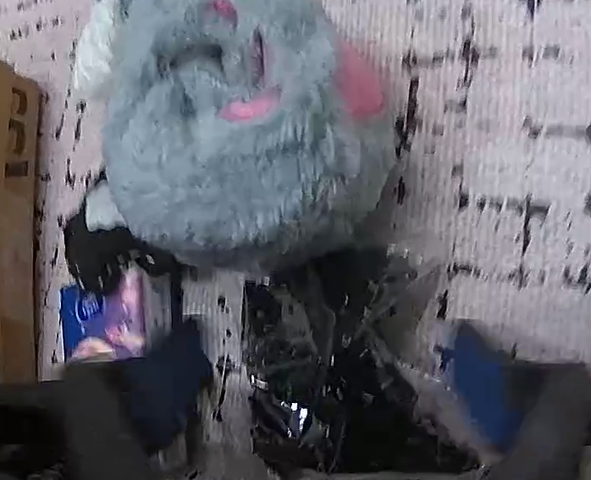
Give me the difference in range between pixel (123, 68) and pixel (306, 192), the first being farther. Round it.

2 centimeters.

please estimate depth for pixel (409, 43)
Round it.

19 centimeters.

Of pixel (265, 2) and pixel (198, 313), which one is farther from the camera?

Pixel (198, 313).

Pixel (377, 147) — depth? Round it.

16 centimeters.

In this picture, how far from the camera is pixel (123, 211)? Round it.

16 centimeters.

